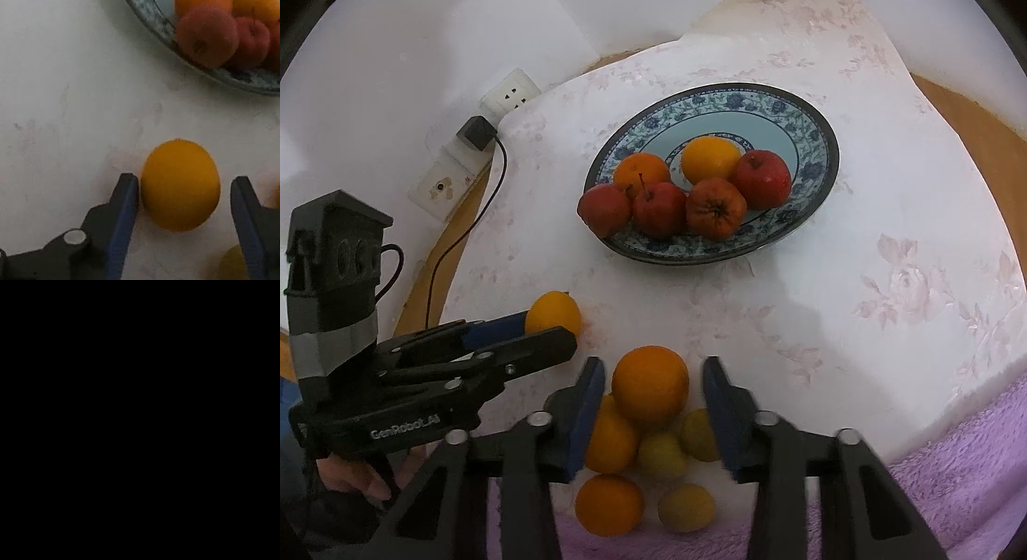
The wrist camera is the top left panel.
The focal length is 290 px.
(1) Hey, which is nearer the camera, the loose orange seen at (x=181, y=185) or the spot at pixel (x=10, y=93)?
Solution: loose orange seen at (x=181, y=185)
(2) In this picture, how far from the camera is the spot at pixel (x=23, y=83)? Give it in cm.
Solution: 13.6
(3) Checking: how far is the spot at pixel (x=204, y=31) from my camera right now? Give it in cm.
Solution: 12.8
(4) If I'm looking through this camera, how far away is the spot at pixel (x=192, y=136)? Give it in cm.
Solution: 15.1
(5) Estimate how far the loose orange seen at (x=181, y=185) lies from the spot at pixel (x=10, y=93) in the physical scene. Give it in cm.
Solution: 9.2
(6) What is the direct line distance between the spot at pixel (x=23, y=83) and the spot at pixel (x=75, y=73)? Give it in cm.
Solution: 2.7
(7) Depth to the spot at pixel (x=75, y=73), please. Give it in cm.
Solution: 14.5
(8) Depth of the spot at pixel (x=176, y=46) from the viewer? Give it in cm.
Solution: 14.4
